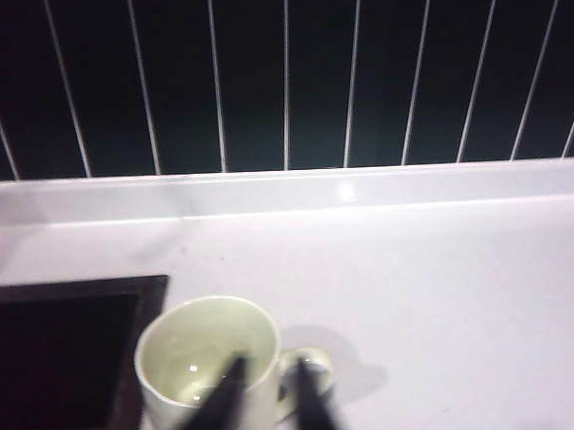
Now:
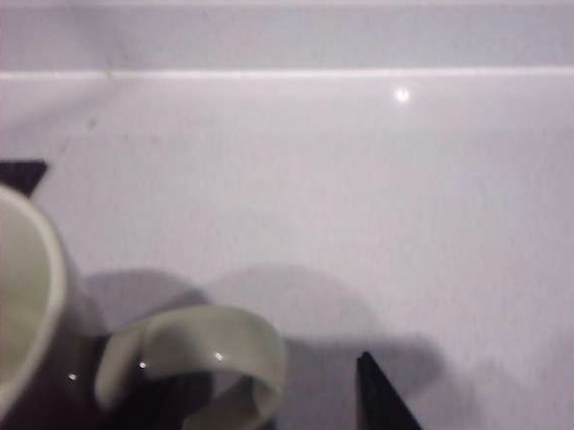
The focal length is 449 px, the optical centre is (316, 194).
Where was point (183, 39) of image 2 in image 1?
[228, 198]
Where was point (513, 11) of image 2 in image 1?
[407, 178]
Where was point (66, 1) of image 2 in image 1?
[164, 181]
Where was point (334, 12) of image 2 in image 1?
[312, 182]
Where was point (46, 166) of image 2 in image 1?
[168, 276]
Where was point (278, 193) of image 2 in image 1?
[294, 285]
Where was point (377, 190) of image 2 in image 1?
[343, 280]
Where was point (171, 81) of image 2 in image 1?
[220, 221]
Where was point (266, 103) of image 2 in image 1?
[277, 233]
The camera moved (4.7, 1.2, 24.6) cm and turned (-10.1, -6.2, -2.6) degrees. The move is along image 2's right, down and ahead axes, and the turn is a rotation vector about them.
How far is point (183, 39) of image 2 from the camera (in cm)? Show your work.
Match in image 1: (228, 198)
Lens distortion: small
Corrected for the turn = (228, 198) rotated by (10.1, 6.2, 2.6) degrees = (278, 116)
Parallax in x = 278 − 183 = 95 px
Pixels from centre = 278 − 316 = -38 px
Depth = (focal length × move right − pixels from centre × move ahead) ÷ parallax = (449 × 4.7 − (-38) × 24.6) ÷ 95 = (2110.3 − (-934.8)) ÷ 95 = 3045.1 ÷ 95 = 32.1 cm
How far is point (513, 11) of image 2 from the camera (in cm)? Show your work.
Match in image 1: (407, 178)
Lens distortion: small
Corrected for the turn = (407, 178) rotated by (10.1, 6.2, 2.6) degrees = (464, 101)
Parallax in y = 101 − 11 = 90 px
Pixels from centre = 101 − 194 = -93 px
Depth = (focal length × move down − pixels from centre × move ahead) ÷ parallax = (449 × 1.2 − (-93) × 24.6) ÷ 90 = (538.8 − (-2287.8)) ÷ 90 = 2826.6 ÷ 90 = 31.4 cm
